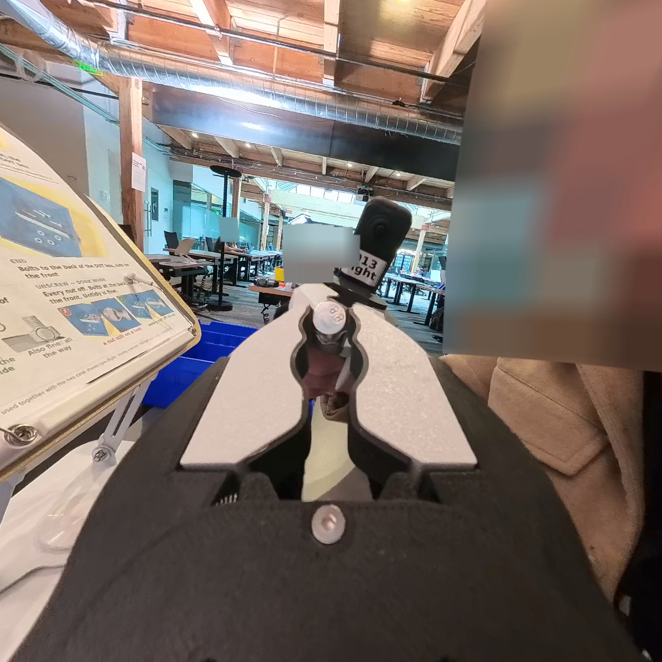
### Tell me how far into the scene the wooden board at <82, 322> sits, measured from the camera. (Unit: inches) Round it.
9 inches

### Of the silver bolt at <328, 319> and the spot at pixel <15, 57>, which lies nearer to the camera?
The silver bolt at <328, 319>

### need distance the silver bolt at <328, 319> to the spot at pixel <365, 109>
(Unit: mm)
4160 millimetres

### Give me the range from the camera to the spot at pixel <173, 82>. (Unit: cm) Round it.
321 centimetres

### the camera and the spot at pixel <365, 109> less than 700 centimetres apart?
Yes

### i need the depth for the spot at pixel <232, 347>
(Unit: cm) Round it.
63 centimetres

